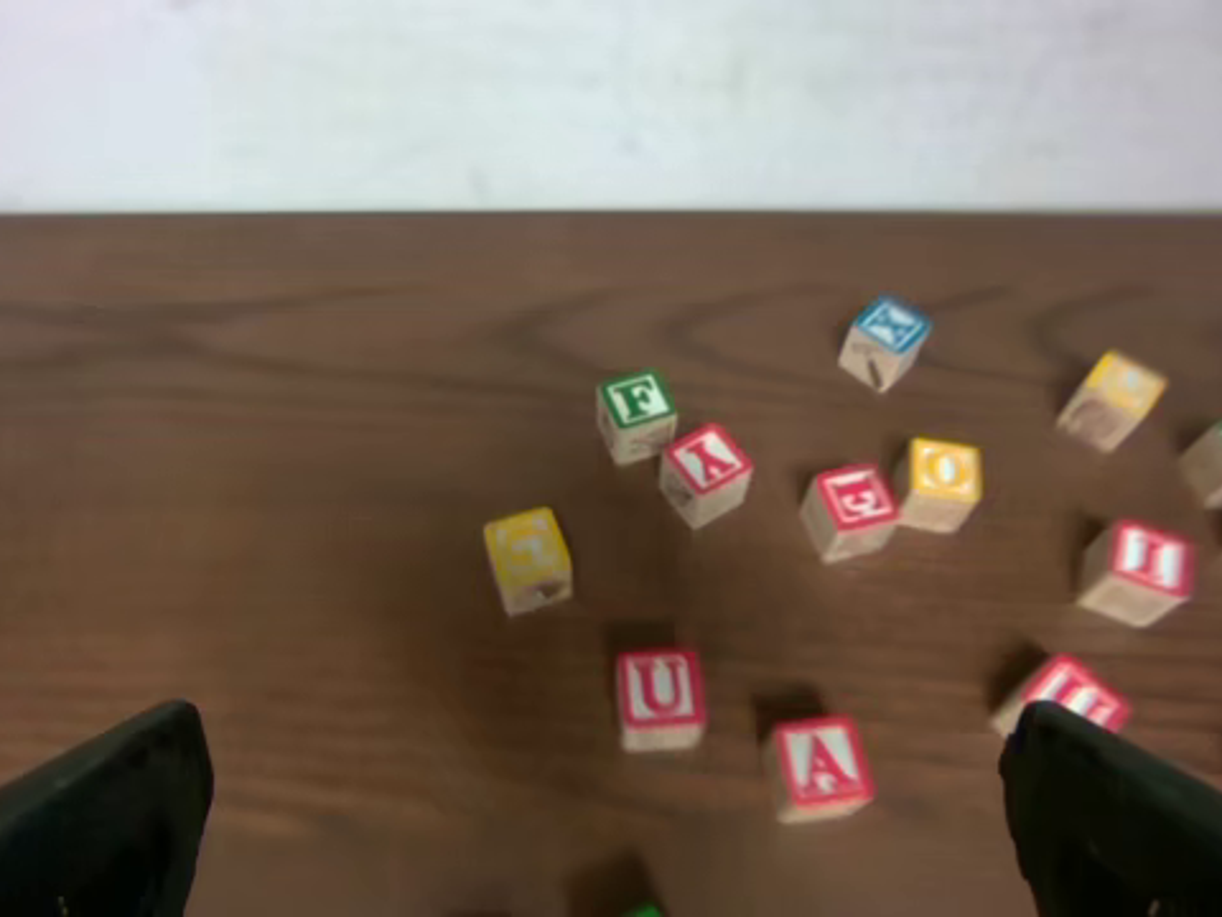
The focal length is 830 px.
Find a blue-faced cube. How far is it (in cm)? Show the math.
Pixel: (889, 329)
Opposite edges: (861, 378), (907, 304)
Span in the image = sqrt((907 - 861)^2 + (378 - 304)^2) = 87 px
True span: about 4.3 cm
Distance from the camera = focal length * true span / span in the image = 830 * 4.3 / 87 = 41.0 cm
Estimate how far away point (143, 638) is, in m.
0.35
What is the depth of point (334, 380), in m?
0.43
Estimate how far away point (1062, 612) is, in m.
0.36
